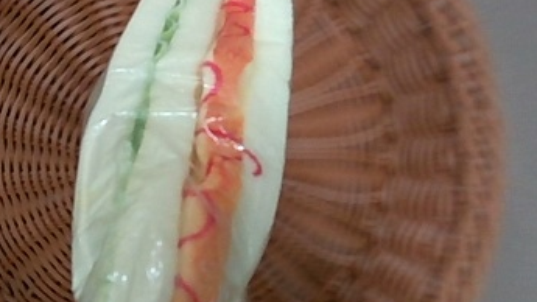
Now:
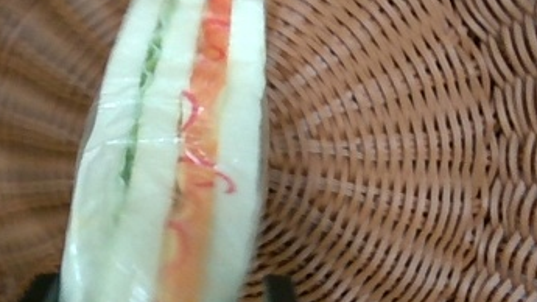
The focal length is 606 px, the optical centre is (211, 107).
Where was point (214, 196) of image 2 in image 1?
moved
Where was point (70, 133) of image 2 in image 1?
[50, 132]
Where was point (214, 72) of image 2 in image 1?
moved
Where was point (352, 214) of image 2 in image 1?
hidden
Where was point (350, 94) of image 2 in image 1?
hidden
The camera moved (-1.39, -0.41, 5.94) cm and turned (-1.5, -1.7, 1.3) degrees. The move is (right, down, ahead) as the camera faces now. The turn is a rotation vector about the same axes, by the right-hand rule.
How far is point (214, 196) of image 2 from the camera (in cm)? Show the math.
In image 1: it moved, so can't triangulate
Estimated depth ≈ 15.7 cm
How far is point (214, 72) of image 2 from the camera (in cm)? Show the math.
In image 1: it moved, so can't triangulate
Estimated depth ≈ 17.0 cm
